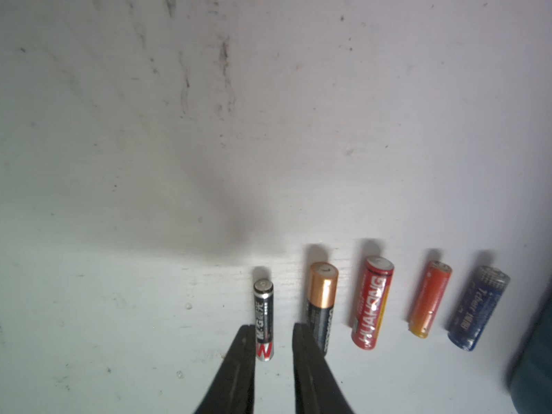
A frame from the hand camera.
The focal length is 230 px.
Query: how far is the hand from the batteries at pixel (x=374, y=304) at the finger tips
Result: ~5.3 centimetres.
